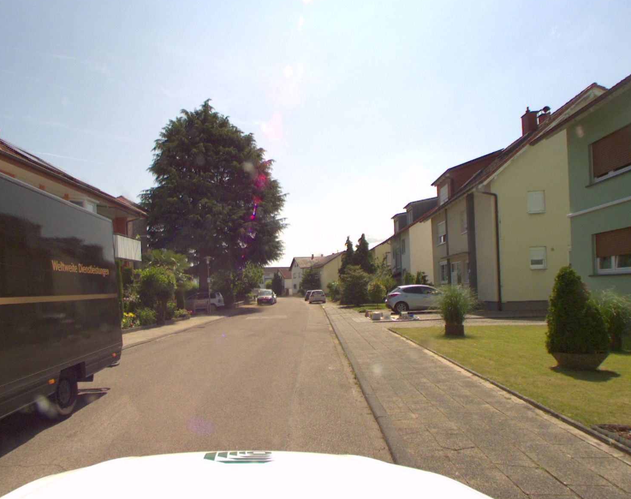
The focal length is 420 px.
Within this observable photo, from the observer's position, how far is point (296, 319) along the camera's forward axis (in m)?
21.3

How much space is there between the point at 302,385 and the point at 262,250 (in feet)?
90.0

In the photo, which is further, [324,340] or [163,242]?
[163,242]

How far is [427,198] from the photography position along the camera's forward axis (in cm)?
4051

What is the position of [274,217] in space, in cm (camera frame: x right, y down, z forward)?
(-404, -285, 3833)

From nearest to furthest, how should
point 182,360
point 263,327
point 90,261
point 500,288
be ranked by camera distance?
1. point 90,261
2. point 182,360
3. point 263,327
4. point 500,288

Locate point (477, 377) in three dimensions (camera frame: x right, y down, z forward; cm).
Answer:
(243, 199, 692)

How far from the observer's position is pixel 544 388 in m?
6.18

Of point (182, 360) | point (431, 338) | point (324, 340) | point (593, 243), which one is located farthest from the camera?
point (593, 243)

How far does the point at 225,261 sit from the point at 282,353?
2389 centimetres

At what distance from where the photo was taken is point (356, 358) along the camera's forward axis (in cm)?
929

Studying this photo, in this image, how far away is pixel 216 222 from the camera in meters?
31.7

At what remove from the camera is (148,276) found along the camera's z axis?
18.9 meters

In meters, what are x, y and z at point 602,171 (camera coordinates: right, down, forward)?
(8.21, -2.14, 14.59)

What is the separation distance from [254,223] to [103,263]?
86.3ft

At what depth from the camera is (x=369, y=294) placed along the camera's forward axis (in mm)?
29227

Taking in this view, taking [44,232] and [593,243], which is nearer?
[44,232]

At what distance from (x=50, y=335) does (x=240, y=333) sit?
35.7 ft

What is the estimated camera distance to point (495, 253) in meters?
22.7

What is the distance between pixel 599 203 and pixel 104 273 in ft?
47.1

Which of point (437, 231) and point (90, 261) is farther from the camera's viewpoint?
point (437, 231)

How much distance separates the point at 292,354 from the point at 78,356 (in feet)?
19.2

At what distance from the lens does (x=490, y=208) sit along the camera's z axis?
76.0 ft
